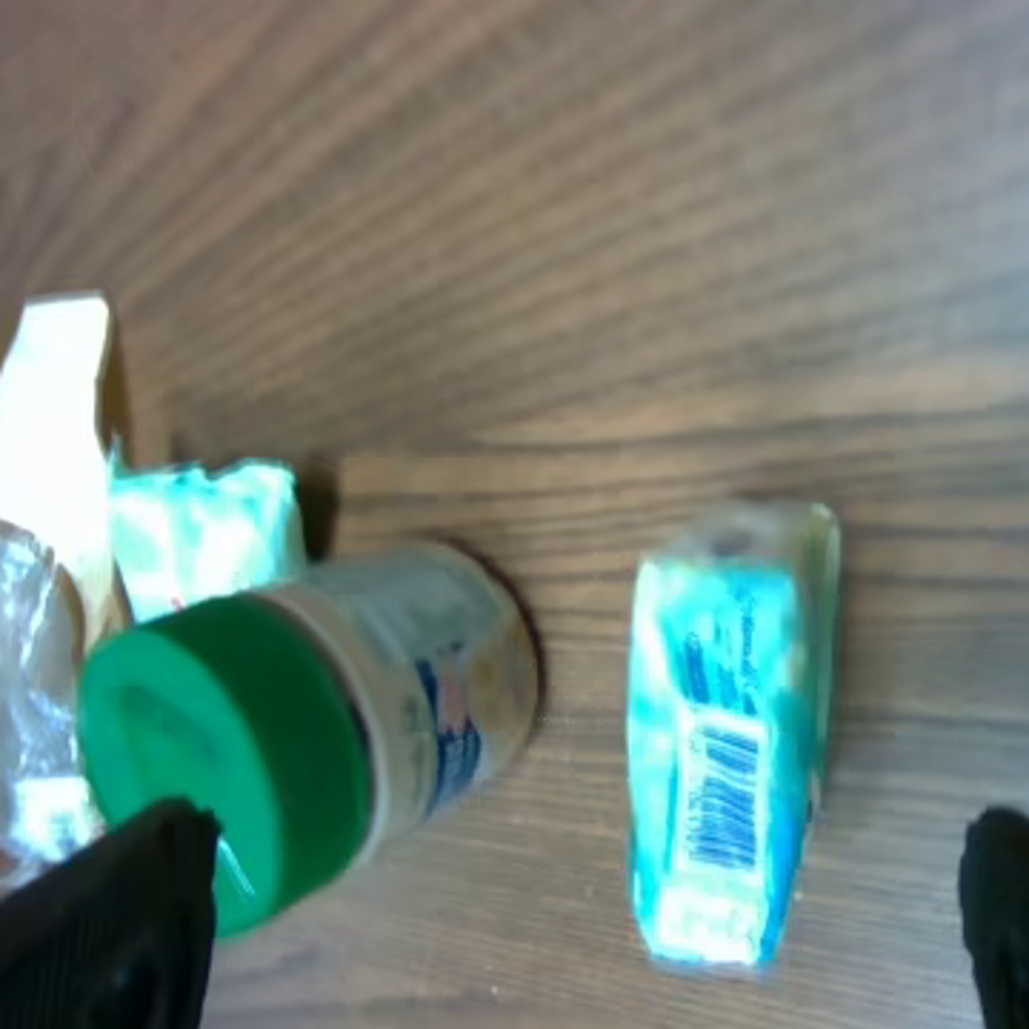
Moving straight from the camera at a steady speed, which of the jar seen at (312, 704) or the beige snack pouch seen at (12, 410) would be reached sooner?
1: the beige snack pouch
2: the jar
2
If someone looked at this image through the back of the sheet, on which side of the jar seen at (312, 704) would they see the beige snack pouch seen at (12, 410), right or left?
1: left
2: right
2
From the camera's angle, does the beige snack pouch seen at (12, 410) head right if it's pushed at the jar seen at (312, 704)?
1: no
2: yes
2
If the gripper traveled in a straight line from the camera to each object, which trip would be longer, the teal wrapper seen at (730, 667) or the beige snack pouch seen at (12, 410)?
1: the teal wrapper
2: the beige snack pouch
2
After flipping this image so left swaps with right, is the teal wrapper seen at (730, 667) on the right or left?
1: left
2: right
1
